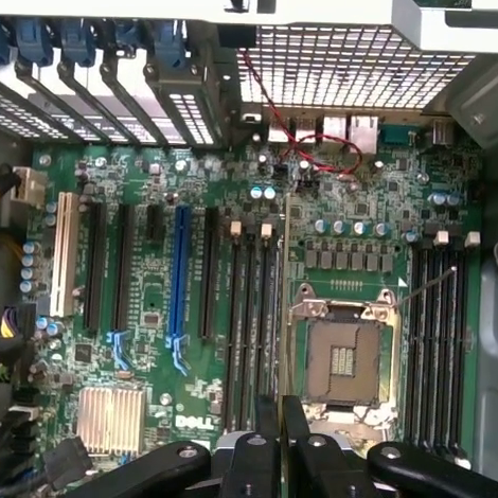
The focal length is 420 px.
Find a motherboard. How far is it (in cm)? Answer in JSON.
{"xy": [198, 283], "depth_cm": 29.6}
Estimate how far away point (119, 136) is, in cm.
28.5
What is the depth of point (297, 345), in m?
0.29
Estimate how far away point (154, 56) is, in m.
0.18
